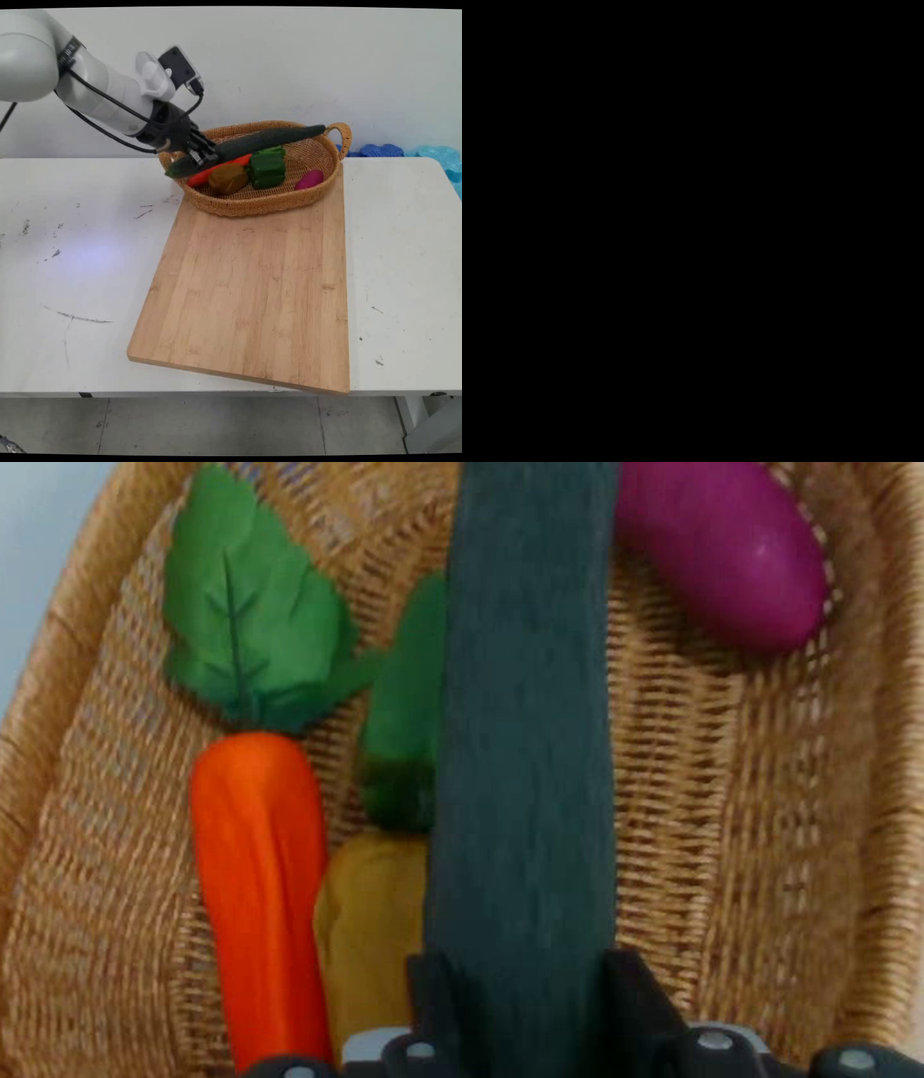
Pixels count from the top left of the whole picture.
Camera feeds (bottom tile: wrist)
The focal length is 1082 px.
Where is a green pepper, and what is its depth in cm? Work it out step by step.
Pixel: (404, 714)
Opposite edges: (392, 828), (410, 594)
Apparent span = sqrt((410 - 392)^2 + (828 - 594)^2) = 235 px
True span: about 7.2 cm
Depth = focal length * true span / apparent span = 1082 * 7.2 / 235 = 33.2 cm
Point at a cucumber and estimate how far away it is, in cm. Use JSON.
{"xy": [524, 764], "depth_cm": 19.8}
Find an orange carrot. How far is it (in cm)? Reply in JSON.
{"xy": [258, 893], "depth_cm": 32.1}
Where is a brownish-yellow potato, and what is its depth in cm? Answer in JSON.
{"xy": [368, 937], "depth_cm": 29.7}
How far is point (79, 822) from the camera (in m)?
0.35
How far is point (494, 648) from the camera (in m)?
0.21
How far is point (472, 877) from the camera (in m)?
0.20
